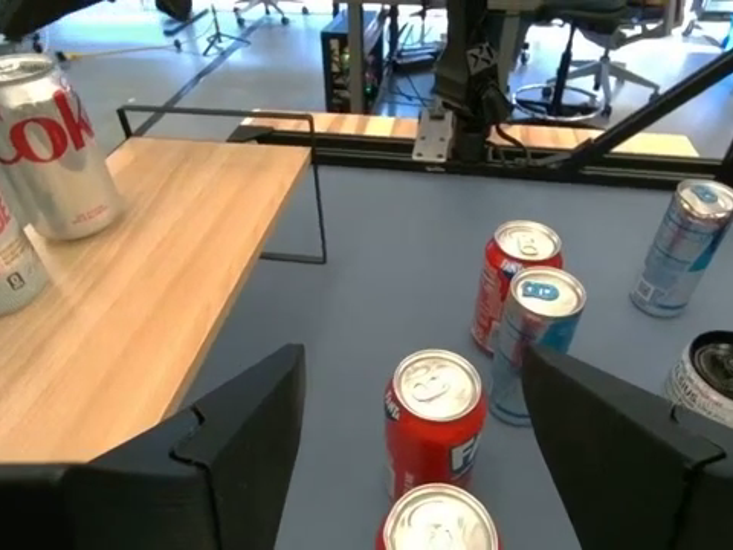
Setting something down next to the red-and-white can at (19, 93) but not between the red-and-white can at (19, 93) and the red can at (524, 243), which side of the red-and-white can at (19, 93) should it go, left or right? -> left
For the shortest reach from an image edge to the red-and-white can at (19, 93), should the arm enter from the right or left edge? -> left
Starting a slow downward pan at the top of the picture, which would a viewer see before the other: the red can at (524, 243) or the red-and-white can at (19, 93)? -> the red-and-white can
